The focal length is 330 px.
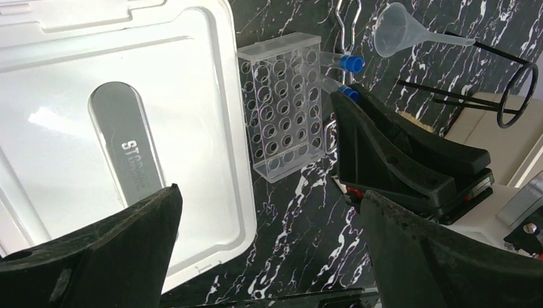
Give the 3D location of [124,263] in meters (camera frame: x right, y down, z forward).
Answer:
(-0.041, 0.031, 0.092)

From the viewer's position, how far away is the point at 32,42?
20.0 centimetres

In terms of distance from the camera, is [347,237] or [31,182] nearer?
[31,182]

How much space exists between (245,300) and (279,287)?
6.0 cm

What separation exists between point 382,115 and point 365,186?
5.9cm

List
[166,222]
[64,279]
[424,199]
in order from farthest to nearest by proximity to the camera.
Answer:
[424,199] > [166,222] > [64,279]

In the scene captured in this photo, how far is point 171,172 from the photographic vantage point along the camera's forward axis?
290 millimetres

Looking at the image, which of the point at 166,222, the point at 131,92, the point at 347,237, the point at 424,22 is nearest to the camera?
the point at 166,222

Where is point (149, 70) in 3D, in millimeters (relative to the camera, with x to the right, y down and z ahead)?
(-92, -63, 247)

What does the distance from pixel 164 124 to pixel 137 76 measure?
0.144 feet

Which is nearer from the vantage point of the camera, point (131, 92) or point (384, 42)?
point (131, 92)

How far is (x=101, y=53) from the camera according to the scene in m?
0.22

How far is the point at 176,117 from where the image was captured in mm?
274

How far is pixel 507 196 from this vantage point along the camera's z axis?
0.20m

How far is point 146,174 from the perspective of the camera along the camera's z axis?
277 millimetres

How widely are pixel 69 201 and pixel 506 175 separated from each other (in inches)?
21.93

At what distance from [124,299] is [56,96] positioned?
18.1 centimetres

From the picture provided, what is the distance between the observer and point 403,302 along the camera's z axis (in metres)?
0.10

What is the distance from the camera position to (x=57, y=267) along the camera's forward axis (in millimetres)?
64

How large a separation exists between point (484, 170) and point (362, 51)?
21.7 centimetres

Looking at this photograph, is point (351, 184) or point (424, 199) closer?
point (424, 199)

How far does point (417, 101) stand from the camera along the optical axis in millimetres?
497

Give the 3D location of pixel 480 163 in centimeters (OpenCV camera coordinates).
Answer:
(14.2, 0.6, 21.9)
